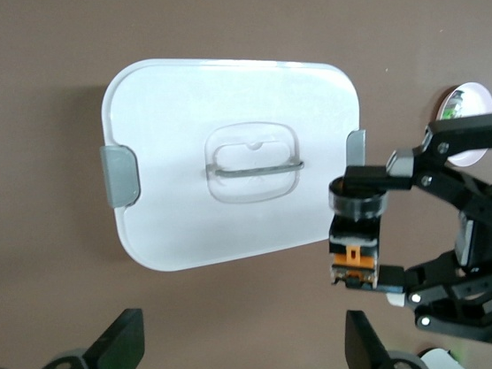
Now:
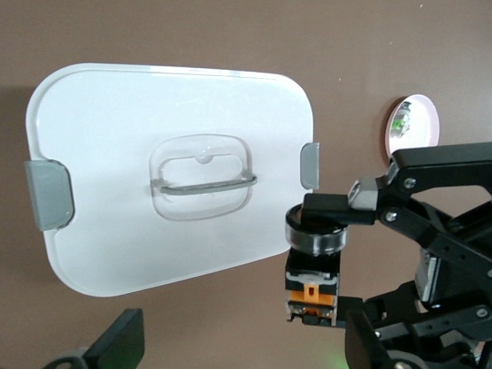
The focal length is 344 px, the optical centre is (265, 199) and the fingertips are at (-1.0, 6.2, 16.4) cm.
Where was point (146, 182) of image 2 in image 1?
[202, 166]
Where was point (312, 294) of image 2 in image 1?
[354, 257]
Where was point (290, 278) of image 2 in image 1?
[333, 241]
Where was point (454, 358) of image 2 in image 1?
out of view
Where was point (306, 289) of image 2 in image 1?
[349, 252]
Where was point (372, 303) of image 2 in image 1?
[414, 271]
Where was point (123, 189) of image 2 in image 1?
[181, 172]
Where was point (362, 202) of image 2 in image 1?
[399, 169]
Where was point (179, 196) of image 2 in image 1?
[231, 179]
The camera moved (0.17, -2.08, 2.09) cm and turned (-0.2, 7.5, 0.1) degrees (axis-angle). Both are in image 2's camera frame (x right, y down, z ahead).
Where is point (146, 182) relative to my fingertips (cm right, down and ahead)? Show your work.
Same point in image 1: (202, 166)
Lens distortion: small
Corrected for the turn = (202, 166) rotated by (0.2, -7.5, -0.1) degrees = (154, 164)
Disparity in y = 164 - 182 = -18 px
Pixels from centre = 164 - 199 = -35 px
Depth = (focal length * move down - pixels from centre * move ahead) / disparity = (344 * (-2.08) - (-35) * 2.09) / (-18) = (-715.52 - (-73.15)) / (-18) = -642.37 / (-18) = 35.7 cm
Right of the camera = (x - centre x) * depth / focal length = (146 - 265) * 35.7 / 344 = -12.3 cm
Down from the camera = (y - centre y) * depth / focal length = (182 - 199) * 35.7 / 344 = -1.8 cm
From the fingertips = (right, down, depth) - fingertips = (-12.3, -1.8, 35.7) - (-1.0, 6.2, 16.4) = (-11.3, -8.0, 19.3) cm
Is that point where the fingertips would close? no
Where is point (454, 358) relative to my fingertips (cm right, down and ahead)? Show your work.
Same point in image 1: out of view, so can't triangulate
Depth: about 19.5 cm
Right of the camera: about 10.8 cm
Down from the camera: about 9.2 cm
From the fingertips = (right, down, depth) - fingertips = (10.8, 9.2, 19.5) - (-1.0, 6.2, 16.4) = (11.8, 3.0, 3.1) cm
Is that point where the fingertips would close? no
